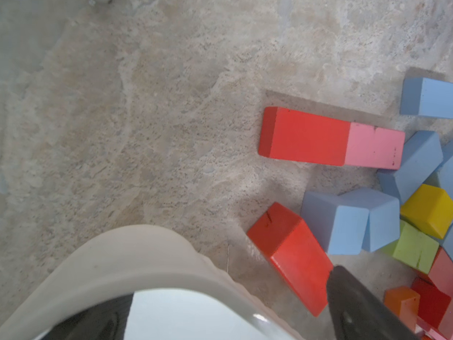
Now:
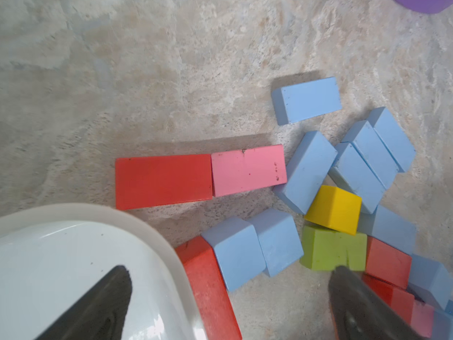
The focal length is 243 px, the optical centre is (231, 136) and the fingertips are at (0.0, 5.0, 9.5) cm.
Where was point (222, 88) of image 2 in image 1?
[369, 58]
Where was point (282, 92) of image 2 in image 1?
[423, 82]
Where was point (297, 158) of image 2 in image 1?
[409, 151]
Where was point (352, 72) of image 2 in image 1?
out of view
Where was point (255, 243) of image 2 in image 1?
[365, 216]
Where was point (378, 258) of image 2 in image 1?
[440, 268]
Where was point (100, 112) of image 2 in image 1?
[271, 38]
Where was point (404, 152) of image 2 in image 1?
out of view
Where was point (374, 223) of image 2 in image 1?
[447, 236]
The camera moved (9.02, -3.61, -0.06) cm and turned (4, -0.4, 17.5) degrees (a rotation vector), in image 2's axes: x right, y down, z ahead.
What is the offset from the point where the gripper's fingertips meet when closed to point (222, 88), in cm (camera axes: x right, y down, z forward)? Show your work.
Match in image 1: (369, 58)
Lens distortion: small
Corrected for the turn = (369, 58) rotated by (-4, 0.4, -17.5) degrees = (341, 39)
Disparity in x = 341 - 222 = 119 px
Pixels from centre = 341 - 231 = 110 px
Depth = (focal length · move right - pixels from centre · move ahead) / disparity = (243 · 9.02 - 110 · (-0.06)) / 119 = (2191.86 - (-6.6)) / 119 = 2198.46 / 119 = 18.5 cm
Right of the camera ≈ -0.7 cm
Down from the camera ≈ -3.4 cm
Offset = (right, down, depth) - fingertips = (-0.7, -3.4, 18.5) - (0.0, 5.0, 9.5) = (-0.7, -8.4, 9.0) cm
Between the fingers? no
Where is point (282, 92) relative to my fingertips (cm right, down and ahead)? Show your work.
Match in image 1: (423, 82)
Lens distortion: small
Corrected for the turn = (423, 82) rotated by (-4, 0.4, -17.5) degrees = (399, 45)
Disparity in x = 399 - 282 = 117 px
Pixels from centre = 399 - 231 = 168 px
Depth = (focal length · move right - pixels from centre · move ahead) / disparity = (243 · 9.02 - 168 · (-0.06)) / 117 = (2191.86 - (-10.08)) / 117 = 2201.94 / 117 = 18.8 cm
Right of the camera ≈ 4.0 cm
Down from the camera ≈ -3.2 cm
Offset = (right, down, depth) - fingertips = (4.0, -3.2, 18.8) - (0.0, 5.0, 9.5) = (4.0, -8.2, 9.3) cm
Between the fingers? no
